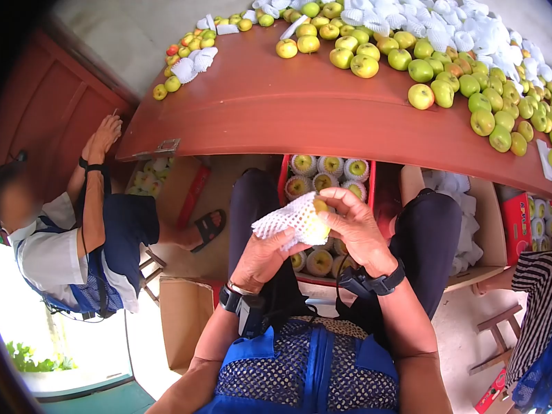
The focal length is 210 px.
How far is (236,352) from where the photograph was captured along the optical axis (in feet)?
0.799

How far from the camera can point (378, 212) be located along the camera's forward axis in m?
0.685

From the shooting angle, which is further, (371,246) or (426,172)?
(426,172)

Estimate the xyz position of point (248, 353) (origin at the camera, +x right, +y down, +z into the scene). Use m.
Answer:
(-0.043, 0.194, 0.233)

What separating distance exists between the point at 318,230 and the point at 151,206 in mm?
581

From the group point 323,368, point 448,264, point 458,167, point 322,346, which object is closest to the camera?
point 323,368

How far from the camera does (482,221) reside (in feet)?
1.454

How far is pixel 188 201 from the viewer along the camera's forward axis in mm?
887

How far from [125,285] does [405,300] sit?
32.09 inches

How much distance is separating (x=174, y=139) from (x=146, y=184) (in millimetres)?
335

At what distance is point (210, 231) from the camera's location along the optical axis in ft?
2.942

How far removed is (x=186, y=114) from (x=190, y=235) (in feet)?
1.655

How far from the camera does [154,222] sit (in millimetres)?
635

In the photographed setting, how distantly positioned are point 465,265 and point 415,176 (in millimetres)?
359

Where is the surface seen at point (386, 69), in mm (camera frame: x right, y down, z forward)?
(281, -378, 427)

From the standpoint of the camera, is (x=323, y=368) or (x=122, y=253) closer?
(x=323, y=368)

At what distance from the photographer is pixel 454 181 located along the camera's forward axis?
1.797 feet

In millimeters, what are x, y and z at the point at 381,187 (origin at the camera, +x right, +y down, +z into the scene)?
(381, -73, 701)

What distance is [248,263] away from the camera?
11.60 inches

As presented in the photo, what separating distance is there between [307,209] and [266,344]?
0.645 feet

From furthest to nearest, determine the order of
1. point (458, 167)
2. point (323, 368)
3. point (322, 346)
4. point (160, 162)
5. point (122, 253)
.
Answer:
point (160, 162)
point (122, 253)
point (458, 167)
point (322, 346)
point (323, 368)

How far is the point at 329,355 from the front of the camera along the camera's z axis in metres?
0.208

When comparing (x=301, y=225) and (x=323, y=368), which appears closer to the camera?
(x=323, y=368)
